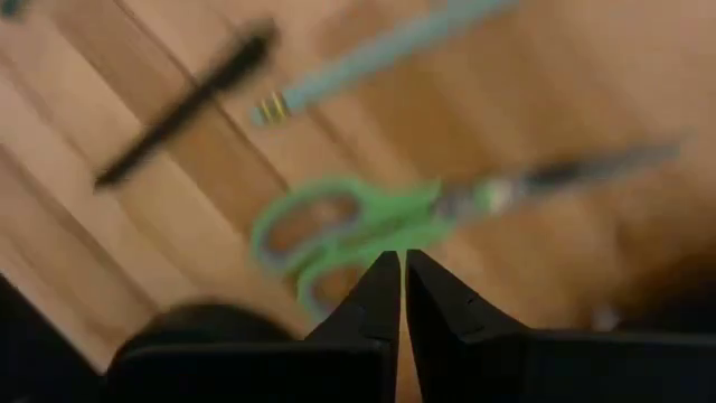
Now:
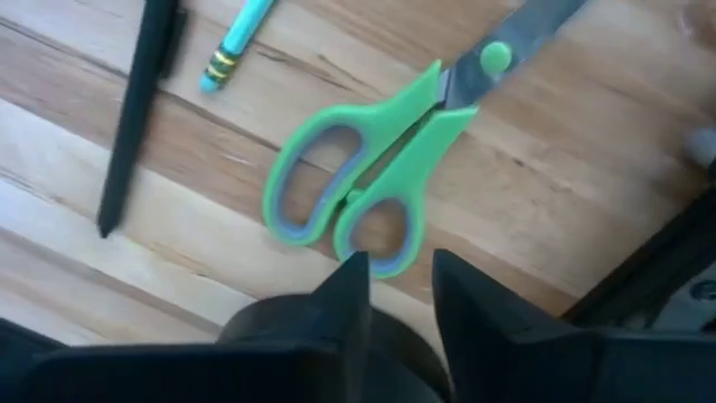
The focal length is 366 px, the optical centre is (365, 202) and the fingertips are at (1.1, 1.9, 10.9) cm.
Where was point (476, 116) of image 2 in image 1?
[449, 236]
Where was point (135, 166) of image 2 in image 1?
[157, 146]
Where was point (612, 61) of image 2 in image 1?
[559, 235]
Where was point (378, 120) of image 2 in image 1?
[377, 205]
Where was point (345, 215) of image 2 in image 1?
[317, 265]
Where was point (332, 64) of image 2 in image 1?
[361, 147]
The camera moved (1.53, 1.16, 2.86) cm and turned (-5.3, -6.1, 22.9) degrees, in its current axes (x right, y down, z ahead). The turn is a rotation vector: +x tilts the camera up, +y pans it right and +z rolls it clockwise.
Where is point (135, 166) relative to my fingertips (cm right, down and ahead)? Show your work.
Same point in image 1: (157, 146)
Lens distortion: small
Corrected for the turn = (157, 146) rotated by (5.3, 6.1, -22.9) degrees = (192, 190)
Disparity in x = 192 − 135 = 57 px
Pixels from centre = 192 − 365 = -173 px
Depth = (focal length × move right − pixels from centre × move ahead) / disparity = (366 × 1.53 − (-173) × 2.86) / 57 = (559.98 − (-494.78)) / 57 = 1054.76 / 57 = 18.5 cm
Right of the camera = (x − centre x) × depth / focal length = (135 − 365) × 18.5 / 366 = -11.6 cm
Down from the camera = (y − centre y) × depth / focal length = (166 − 202) × 18.5 / 366 = -1.8 cm
From the fingertips = (right, down, depth) − fingertips = (-11.6, -1.8, 18.5) − (1.1, 1.9, 10.9) = (-12.7, -3.7, 7.6) cm
Would the fingertips close on that exact spot? no
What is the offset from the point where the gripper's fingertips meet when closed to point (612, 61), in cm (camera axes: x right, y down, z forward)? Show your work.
Same point in image 1: (559, 235)
Lens distortion: small
Corrected for the turn = (559, 235) rotated by (5.3, 6.1, -22.9) degrees = (603, 111)
Disparity in y = 111 − 61 = 50 px
Pixels from centre = 111 − 202 = -91 px
Depth = (focal length × move down − pixels from centre × move ahead) / disparity = (366 × 1.16 − (-91) × 2.86) / 50 = (424.56 − (-260.26)) / 50 = 684.82 / 50 = 13.7 cm
Right of the camera ≈ 9.4 cm
Down from the camera ≈ -5.4 cm
From the fingertips = (right, down, depth) − fingertips = (9.4, -5.4, 13.7) − (1.1, 1.9, 10.9) = (8.3, -7.3, 2.8) cm
Would the fingertips close on that exact spot? no
